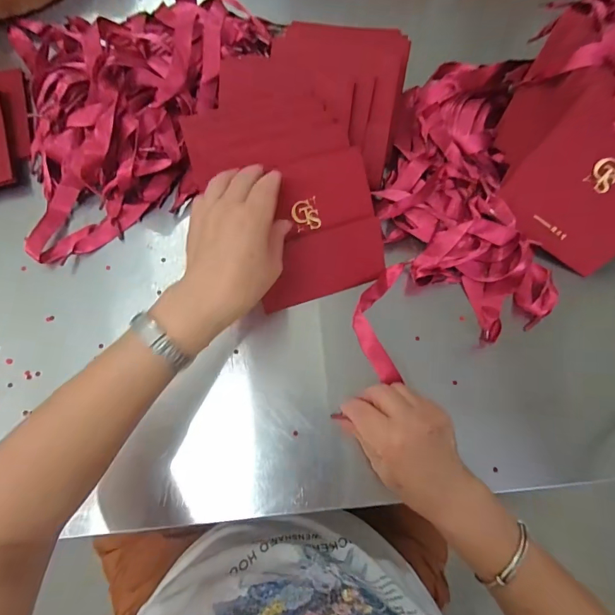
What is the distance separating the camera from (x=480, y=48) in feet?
2.521

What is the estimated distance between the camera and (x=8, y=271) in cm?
41.1

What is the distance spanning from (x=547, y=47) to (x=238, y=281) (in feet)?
1.466

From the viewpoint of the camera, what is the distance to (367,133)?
407mm

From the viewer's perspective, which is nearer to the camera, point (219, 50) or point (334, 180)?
point (334, 180)

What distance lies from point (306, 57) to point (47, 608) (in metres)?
0.672

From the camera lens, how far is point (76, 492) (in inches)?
9.51

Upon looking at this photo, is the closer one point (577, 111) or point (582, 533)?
point (577, 111)

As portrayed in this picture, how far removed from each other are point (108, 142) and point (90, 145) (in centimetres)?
1.8

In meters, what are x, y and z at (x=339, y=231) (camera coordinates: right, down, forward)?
(0.033, -0.079, 0.383)

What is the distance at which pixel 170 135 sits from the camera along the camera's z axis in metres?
0.425

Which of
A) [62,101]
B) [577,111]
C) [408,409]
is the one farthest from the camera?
[62,101]

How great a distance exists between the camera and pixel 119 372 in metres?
0.248

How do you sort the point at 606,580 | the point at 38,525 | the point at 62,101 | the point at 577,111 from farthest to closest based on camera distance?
1. the point at 606,580
2. the point at 62,101
3. the point at 577,111
4. the point at 38,525

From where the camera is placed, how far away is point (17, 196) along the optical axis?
443 mm

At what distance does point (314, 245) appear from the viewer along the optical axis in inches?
15.17

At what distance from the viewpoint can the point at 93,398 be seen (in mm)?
238

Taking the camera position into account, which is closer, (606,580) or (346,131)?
(346,131)

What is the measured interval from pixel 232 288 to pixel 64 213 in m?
0.283

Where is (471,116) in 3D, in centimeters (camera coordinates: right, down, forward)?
(18.4, -21.4, 41.1)

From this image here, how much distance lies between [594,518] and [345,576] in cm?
107.6

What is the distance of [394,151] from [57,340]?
1.420 ft

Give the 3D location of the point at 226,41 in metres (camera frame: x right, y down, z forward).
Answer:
(-0.093, -0.305, 0.419)
